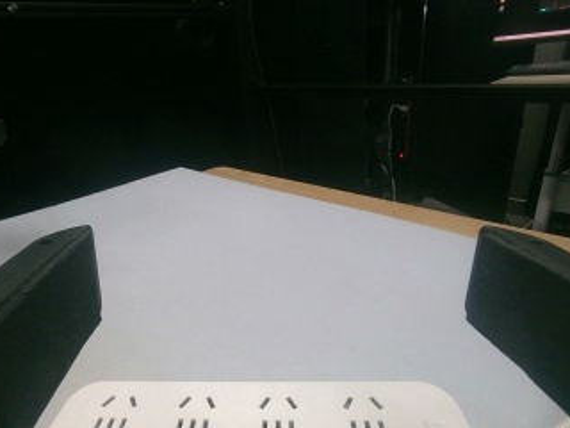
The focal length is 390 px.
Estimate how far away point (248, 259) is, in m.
0.405
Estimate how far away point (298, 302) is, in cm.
33.3
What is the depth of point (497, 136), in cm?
171.0
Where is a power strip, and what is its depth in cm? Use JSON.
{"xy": [111, 405], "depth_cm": 20.7}
